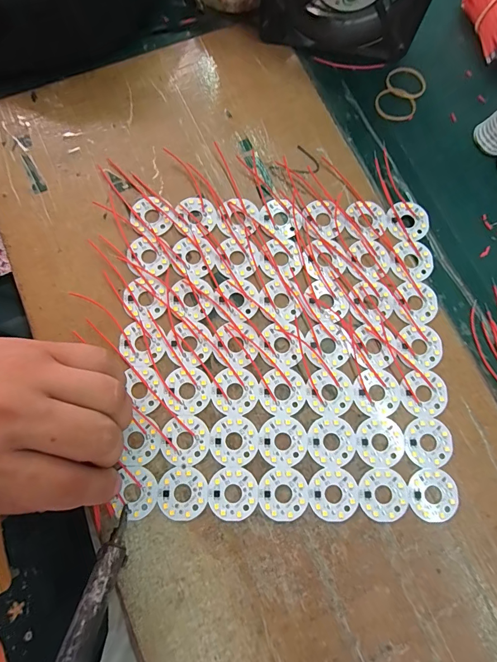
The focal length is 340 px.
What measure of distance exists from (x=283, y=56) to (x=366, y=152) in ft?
0.365

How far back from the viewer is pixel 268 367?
0.227 m

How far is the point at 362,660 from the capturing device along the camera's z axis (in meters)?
0.195

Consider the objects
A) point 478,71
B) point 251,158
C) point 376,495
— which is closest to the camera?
point 376,495

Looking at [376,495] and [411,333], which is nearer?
[376,495]

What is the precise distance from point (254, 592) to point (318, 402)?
117 mm

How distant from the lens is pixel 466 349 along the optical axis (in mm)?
234

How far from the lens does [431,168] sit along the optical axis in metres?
0.266

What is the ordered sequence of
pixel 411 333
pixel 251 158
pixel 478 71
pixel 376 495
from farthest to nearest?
pixel 478 71, pixel 251 158, pixel 411 333, pixel 376 495

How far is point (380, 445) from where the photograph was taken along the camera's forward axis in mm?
218

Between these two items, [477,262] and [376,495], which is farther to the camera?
[477,262]

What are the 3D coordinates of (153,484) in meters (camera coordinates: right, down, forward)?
(-0.058, 0.094, 0.211)

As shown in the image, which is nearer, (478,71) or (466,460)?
(466,460)

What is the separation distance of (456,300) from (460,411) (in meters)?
0.077

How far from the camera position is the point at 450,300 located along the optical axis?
0.244 metres

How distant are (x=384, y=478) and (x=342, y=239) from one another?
0.161m

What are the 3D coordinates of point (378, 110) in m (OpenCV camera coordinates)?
(0.104, -0.177, 0.276)

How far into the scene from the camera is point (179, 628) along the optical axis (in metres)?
0.197

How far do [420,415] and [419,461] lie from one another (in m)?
0.028

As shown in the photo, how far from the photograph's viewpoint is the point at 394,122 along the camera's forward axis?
0.274 meters

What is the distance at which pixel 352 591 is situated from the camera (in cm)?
20.2

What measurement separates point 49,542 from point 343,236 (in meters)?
0.282

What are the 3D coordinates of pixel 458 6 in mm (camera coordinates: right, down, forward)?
(184, -284, 302)
